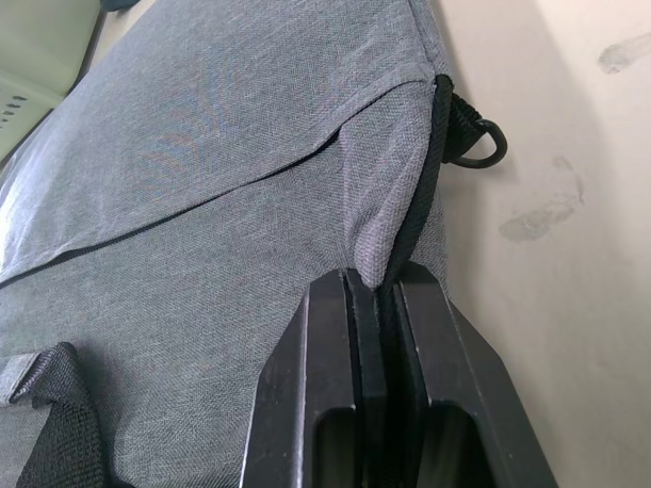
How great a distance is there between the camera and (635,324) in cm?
9.2

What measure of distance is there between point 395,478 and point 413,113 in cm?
7.6

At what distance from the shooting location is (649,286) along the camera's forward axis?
0.094 m

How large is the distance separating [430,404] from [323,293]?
28 millimetres

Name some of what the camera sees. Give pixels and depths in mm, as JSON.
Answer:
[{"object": "fabric", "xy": [394, 242], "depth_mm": 84}]

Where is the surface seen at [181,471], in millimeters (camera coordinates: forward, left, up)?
(98, 34, -53)

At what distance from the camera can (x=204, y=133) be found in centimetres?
15.1

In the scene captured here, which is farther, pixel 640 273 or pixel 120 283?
pixel 120 283

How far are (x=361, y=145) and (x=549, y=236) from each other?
0.054m

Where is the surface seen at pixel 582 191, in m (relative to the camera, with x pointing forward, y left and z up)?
(0.108, -0.066, 0.014)

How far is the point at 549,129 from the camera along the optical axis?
0.118 meters

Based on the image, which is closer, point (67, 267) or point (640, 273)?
point (640, 273)

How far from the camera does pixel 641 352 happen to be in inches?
3.56

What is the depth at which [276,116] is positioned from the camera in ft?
0.441

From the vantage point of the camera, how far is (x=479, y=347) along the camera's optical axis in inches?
2.58

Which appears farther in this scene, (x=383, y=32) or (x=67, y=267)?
(x=67, y=267)

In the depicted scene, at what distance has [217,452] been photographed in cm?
9.5

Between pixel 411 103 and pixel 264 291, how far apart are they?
0.060 metres
